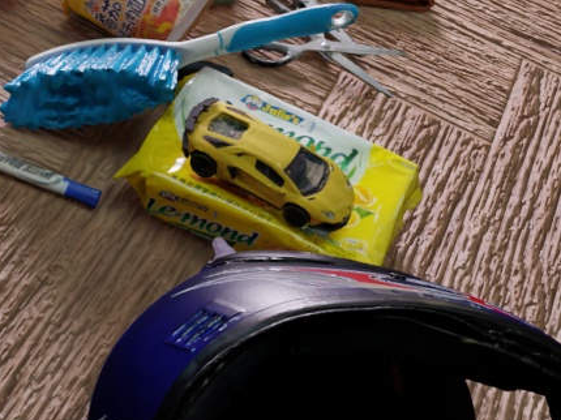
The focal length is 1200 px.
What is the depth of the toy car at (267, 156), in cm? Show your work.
Edges: (184, 122), (352, 212)
Actual span ≈ 15.6 cm
Span in the image = √((352 − 184)² + (212 − 122)²) = 191 px
Depth = focal length × actual span / span in the image = 1200 × 15.6 / 191 = 98.0 cm
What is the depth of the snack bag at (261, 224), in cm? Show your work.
Edges: (151, 127), (394, 240)
Actual span ≈ 23.3 cm
Span in the image = √((394 − 151)² + (240 − 127)²) = 268 px
Depth = focal length × actual span / span in the image = 1200 × 23.3 / 268 = 104.3 cm
